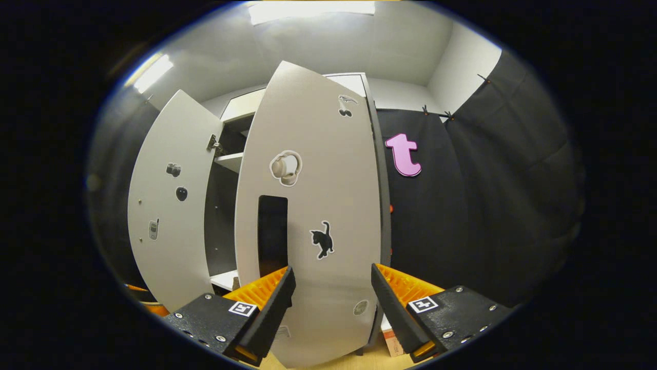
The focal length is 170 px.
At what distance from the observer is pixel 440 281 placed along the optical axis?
575 mm

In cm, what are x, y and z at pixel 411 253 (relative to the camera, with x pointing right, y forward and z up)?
(40.4, 67.9, -36.2)

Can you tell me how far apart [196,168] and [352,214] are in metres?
0.455

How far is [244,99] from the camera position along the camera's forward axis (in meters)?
0.472

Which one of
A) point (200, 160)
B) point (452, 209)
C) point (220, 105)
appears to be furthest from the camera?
point (220, 105)

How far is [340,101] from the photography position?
309 millimetres

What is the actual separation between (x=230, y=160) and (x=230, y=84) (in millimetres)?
1986

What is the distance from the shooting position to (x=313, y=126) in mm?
253

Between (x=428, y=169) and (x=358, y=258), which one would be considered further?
(x=428, y=169)

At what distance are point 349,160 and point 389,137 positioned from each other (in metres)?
0.697

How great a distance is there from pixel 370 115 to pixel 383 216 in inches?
10.77

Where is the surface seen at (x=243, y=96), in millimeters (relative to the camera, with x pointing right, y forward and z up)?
(-341, 483, 414)

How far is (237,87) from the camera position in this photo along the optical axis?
1.505 meters

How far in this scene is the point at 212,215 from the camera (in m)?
0.435

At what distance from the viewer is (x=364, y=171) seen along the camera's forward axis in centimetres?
29.7

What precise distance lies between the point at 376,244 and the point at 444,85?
2.065 meters

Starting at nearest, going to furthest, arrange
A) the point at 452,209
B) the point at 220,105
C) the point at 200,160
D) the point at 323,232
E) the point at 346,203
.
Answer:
the point at 323,232 < the point at 346,203 < the point at 200,160 < the point at 452,209 < the point at 220,105

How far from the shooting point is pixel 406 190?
2.515 feet

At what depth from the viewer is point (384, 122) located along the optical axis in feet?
2.888

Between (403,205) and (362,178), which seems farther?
(403,205)

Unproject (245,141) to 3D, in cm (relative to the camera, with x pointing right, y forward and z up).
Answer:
(-35.7, 60.7, 23.1)

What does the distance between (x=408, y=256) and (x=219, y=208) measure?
0.852 meters

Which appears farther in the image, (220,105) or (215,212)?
(220,105)
